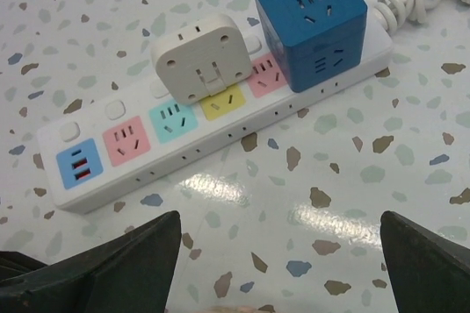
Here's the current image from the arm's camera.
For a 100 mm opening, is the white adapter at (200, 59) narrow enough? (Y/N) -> Y
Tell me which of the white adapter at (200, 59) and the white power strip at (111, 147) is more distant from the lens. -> white power strip
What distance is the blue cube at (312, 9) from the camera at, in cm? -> 21.9
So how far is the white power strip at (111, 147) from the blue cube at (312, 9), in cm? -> 18.6
